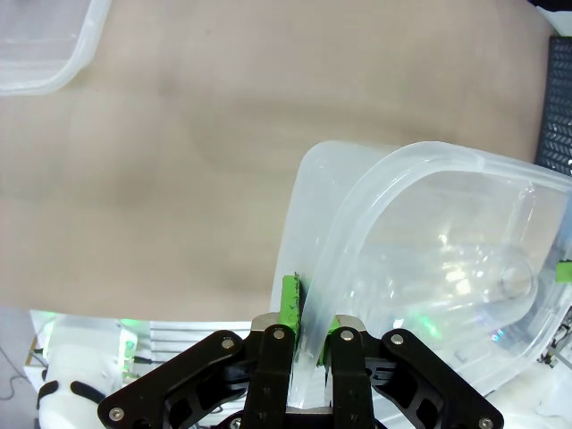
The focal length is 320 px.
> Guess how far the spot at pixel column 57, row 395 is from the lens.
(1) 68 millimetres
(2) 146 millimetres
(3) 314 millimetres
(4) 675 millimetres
3
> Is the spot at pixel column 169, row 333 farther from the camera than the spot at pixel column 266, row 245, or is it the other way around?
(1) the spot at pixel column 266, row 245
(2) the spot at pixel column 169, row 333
2
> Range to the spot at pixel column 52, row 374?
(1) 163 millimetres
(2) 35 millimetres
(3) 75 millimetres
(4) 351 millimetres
4
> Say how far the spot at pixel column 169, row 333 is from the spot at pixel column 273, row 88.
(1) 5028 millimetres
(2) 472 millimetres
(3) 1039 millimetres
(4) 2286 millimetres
2
